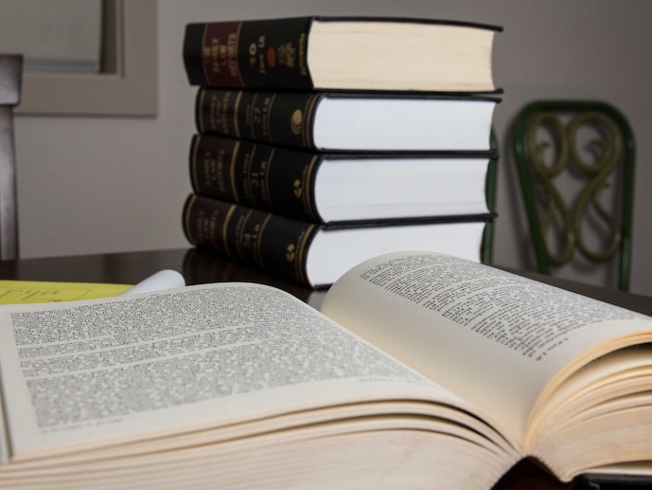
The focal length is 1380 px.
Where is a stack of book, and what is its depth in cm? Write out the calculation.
Location: (339, 142)
Endpoints: (191, 148), (495, 139)
Apparent size = √((495 − 191)² + (148 − 139)²) = 304 px
Actual size ≈ 20.7 cm
Distance from the camera = focal length × actual size ÷ apparent size = 1380 × 20.7 ÷ 304 = 94.0 cm
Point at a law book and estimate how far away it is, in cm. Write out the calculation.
Location: (342, 53)
Endpoints: (183, 53), (489, 56)
Apparent size = √((489 − 183)² + (56 − 53)²) = 306 px
Actual size ≈ 20.7 cm
Distance from the camera = focal length × actual size ÷ apparent size = 1380 × 20.7 ÷ 306 = 93.4 cm
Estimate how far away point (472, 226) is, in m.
0.970
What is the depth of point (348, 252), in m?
0.919
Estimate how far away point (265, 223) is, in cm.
95.1
